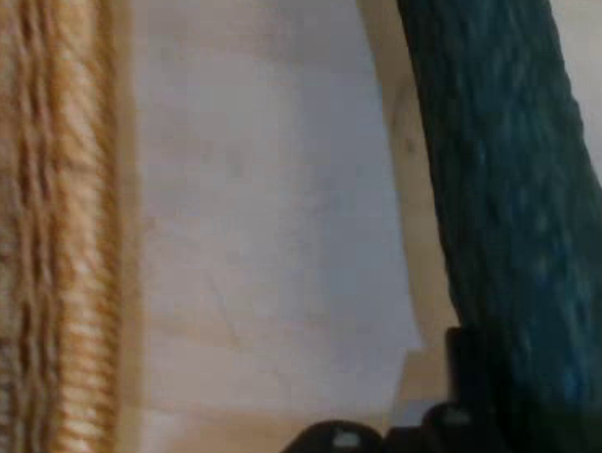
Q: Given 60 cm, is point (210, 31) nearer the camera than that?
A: yes
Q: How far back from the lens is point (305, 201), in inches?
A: roughly 9.9 in
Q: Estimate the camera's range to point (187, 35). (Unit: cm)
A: roughly 26.4 cm
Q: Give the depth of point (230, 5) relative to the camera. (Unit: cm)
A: roughly 26.3 cm
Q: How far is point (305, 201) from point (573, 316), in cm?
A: roughly 10.6 cm
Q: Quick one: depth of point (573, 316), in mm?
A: roughly 157 mm
